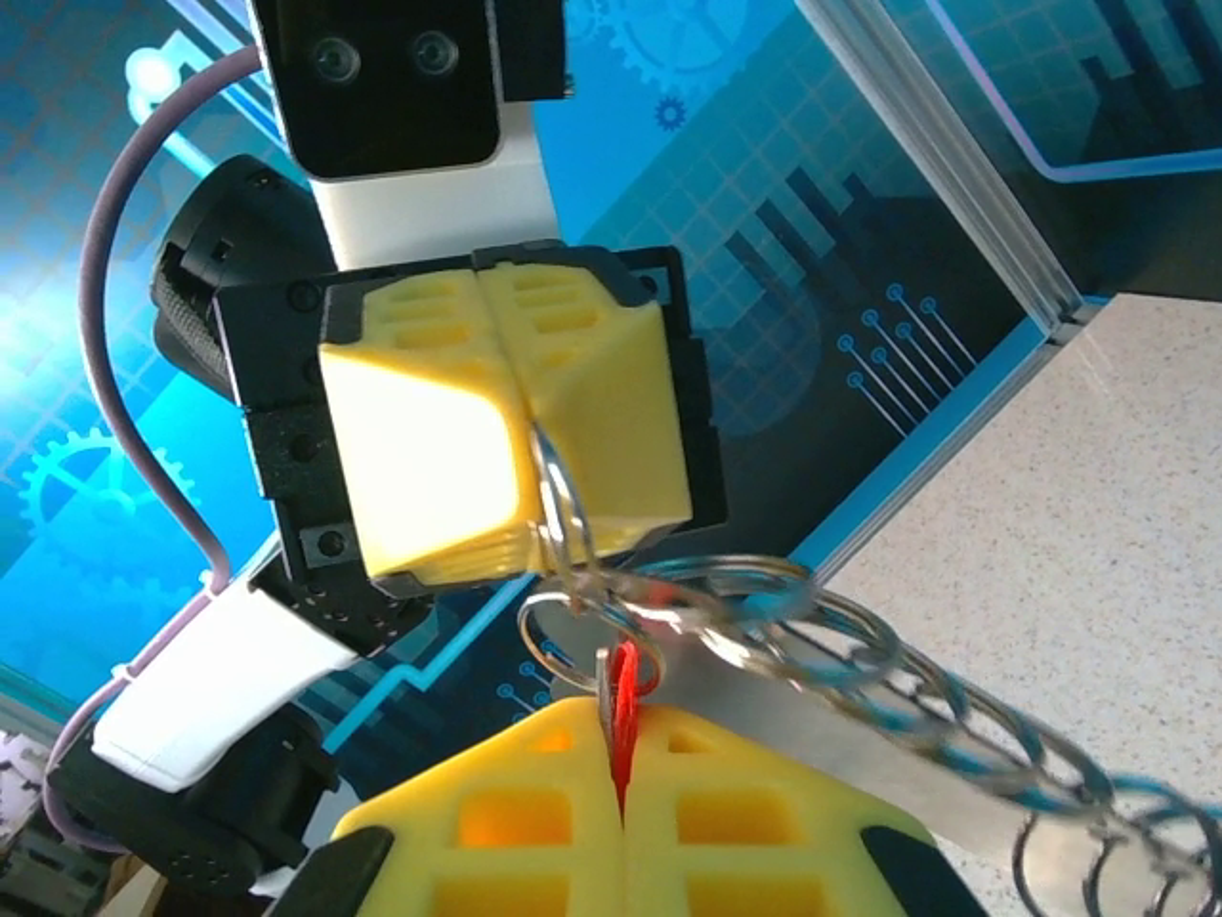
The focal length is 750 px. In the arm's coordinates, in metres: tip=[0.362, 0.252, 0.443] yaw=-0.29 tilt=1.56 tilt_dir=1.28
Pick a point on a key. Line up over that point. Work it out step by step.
Key: at (623, 711)
Where the gripper would land: below the image
Gap right in the image ~ 0.007 m
Gap up in the image ~ -0.004 m
Image right, in the arm's axes = (cos(yaw), sin(yaw)) = (cos(-0.29), sin(-0.29)) = (0.958, -0.286)
Image up, in the arm's axes = (-sin(yaw), cos(yaw)) = (0.286, 0.958)
Move = gap right * image right + gap up * image up = 0.007 * (0.958, -0.286) + (-0.004) * (0.286, 0.958) = (0.006, -0.006) m
Goal = tip + move = (0.362, 0.252) + (0.006, -0.006) = (0.368, 0.246) m
Length of the move = sqrt(0.006**2 + (-0.006)**2) = 0.008 m
Lined up before the move (within 0.02 m)? 0.008 < 0.02, so yes
